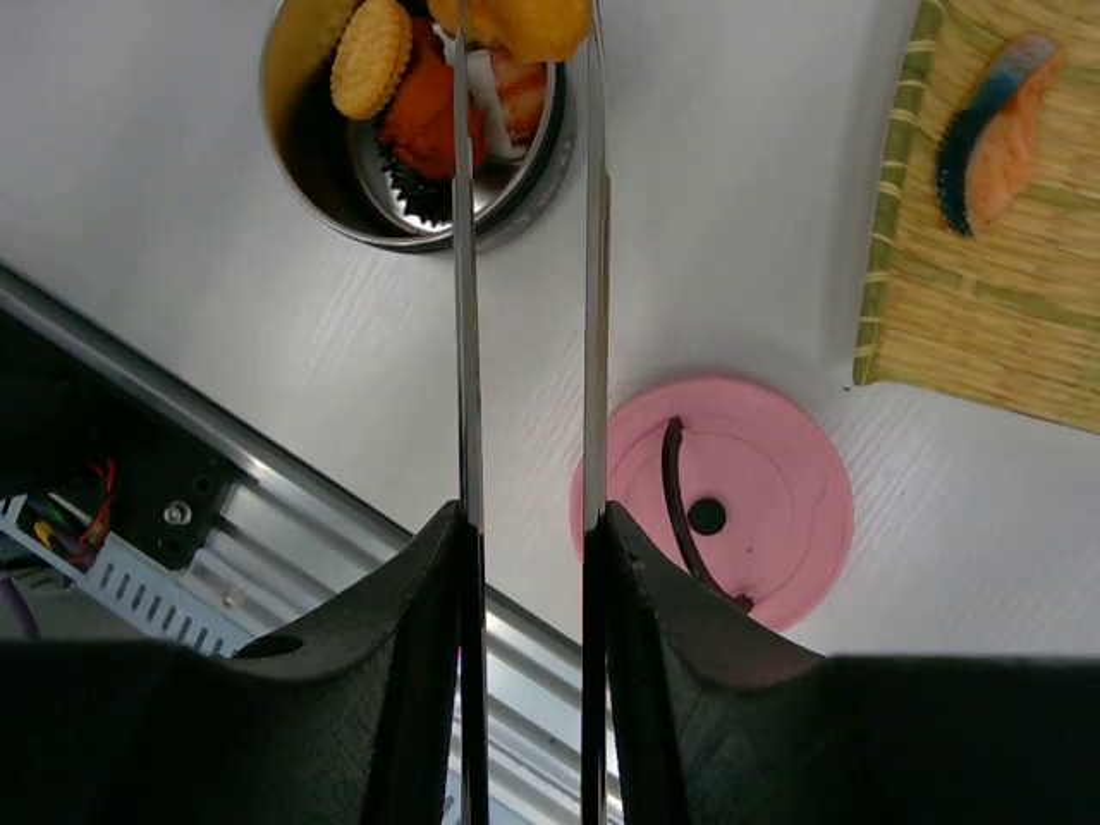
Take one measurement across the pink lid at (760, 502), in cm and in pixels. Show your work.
Physical size ≈ 11.6 cm
Opposite edges: (623, 406), (844, 561)
Size in the image = √((844 − 623)² + (561 − 406)²) = 270 px
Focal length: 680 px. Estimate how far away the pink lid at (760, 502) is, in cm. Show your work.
Distance from the camera = focal length × physical size ÷ size in the image = 680 × 11.6 ÷ 270 = 29.2 cm
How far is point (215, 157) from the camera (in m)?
0.34
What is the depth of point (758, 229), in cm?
29.2
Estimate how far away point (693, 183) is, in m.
0.29
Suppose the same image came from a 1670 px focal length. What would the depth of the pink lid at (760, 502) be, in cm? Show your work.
Distance from the camera = focal length × physical size ÷ size in the image = 1670 × 11.6 ÷ 270 = 71.7 cm
